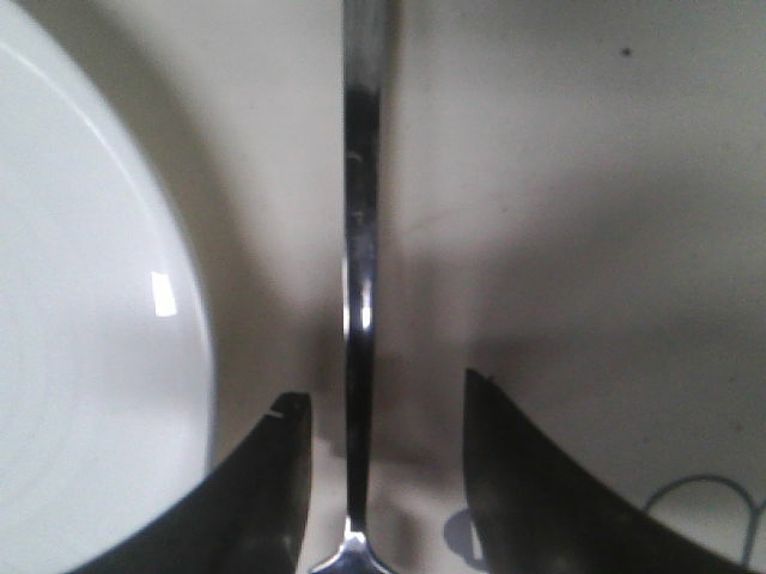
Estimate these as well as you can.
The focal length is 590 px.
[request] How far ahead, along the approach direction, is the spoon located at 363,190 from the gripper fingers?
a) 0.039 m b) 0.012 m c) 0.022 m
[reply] c) 0.022 m
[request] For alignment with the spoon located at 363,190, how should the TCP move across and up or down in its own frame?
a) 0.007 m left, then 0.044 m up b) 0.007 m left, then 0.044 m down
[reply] a) 0.007 m left, then 0.044 m up
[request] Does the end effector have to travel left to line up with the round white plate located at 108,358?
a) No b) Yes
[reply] b) Yes
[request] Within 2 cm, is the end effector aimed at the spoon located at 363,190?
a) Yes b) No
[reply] b) No
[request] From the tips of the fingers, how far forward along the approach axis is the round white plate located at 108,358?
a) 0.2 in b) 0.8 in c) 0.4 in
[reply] b) 0.8 in
